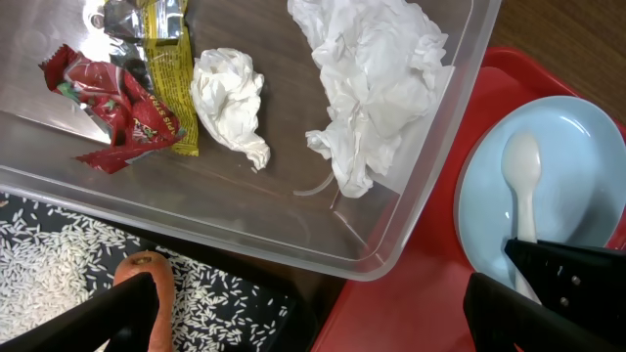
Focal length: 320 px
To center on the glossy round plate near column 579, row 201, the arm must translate right.
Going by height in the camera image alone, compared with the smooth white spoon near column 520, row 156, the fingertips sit lower.
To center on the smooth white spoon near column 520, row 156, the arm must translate right.
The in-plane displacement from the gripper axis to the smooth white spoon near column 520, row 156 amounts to 19.1 cm to the right and 3.8 cm down.
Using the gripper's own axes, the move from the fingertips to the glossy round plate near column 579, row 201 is 27.0 cm to the right, 9.0 cm down and 20.5 cm forward.
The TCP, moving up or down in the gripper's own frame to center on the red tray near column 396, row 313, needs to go 17.8 cm down.
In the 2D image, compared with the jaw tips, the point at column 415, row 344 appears lower.
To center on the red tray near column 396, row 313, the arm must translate right.
